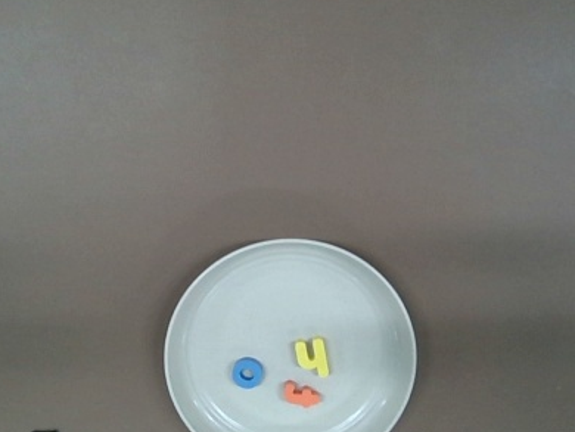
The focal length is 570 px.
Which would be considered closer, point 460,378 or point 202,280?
point 202,280

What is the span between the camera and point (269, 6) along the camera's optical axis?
0.433 m

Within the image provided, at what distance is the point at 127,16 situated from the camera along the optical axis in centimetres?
43.3

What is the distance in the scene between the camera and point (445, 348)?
469 millimetres

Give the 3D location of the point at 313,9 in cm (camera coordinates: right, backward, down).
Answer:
(1.9, -43.3, -15.4)

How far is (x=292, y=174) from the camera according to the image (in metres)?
0.450

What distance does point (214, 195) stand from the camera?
452mm

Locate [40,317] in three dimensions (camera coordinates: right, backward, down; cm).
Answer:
(-20.6, -46.4, 8.5)

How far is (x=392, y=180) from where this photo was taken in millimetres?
451

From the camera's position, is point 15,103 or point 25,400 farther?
point 25,400

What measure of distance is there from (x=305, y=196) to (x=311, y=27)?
0.128m

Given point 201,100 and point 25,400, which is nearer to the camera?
point 201,100

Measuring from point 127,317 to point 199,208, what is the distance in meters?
0.110

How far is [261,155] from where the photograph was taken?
1.469 ft

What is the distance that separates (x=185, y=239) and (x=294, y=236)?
0.087 metres

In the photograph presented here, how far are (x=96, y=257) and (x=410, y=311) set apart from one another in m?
0.259

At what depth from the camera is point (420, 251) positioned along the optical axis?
1.504 ft

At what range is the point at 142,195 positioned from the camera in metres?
0.451

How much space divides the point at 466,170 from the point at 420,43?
10.3 centimetres

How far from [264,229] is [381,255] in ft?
0.314

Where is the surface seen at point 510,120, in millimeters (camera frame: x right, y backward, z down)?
(171, -445, -73)
